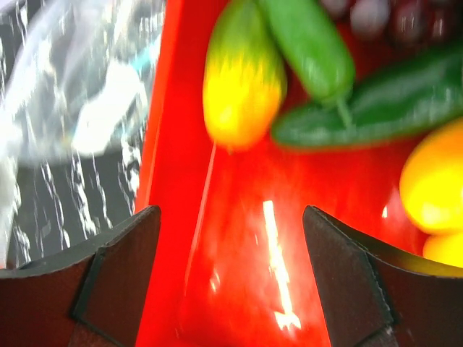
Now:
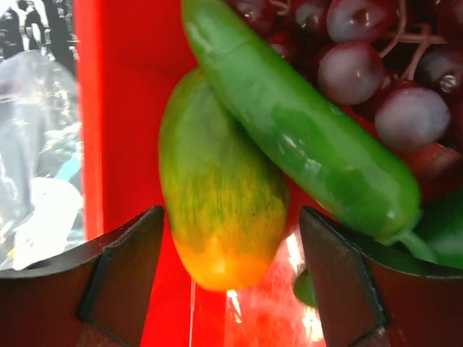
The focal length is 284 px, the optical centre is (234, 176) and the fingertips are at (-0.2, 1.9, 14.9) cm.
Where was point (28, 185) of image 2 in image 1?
[108, 66]
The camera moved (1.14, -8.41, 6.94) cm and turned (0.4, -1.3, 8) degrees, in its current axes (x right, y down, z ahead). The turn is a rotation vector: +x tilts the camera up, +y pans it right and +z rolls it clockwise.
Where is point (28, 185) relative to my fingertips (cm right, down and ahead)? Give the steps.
Same point in image 1: (108, 66)
Lens distortion: small
Without the rotation = (108, 66) rotated by (-0.4, 1.3, -8) degrees = (102, 87)
Parallax in y = 87 - 185 = -98 px
Pixels from centre = 87 - 176 = -89 px
Depth = (focal length * move down - pixels from centre * move ahead) / parallax = (284 * (-8.41) - (-89) * 6.94) / (-98) = (-2388.44 - (-617.66)) / (-98) = -1770.78 / (-98) = 18.1 cm
Right of the camera ~ -13.3 cm
Down from the camera ~ 0.6 cm
From the fingertips = (right, down, depth) - fingertips = (-13.3, 0.6, 18.1) - (-0.2, 1.9, 14.9) = (-13.1, -1.3, 3.2) cm
Between the fingers? no
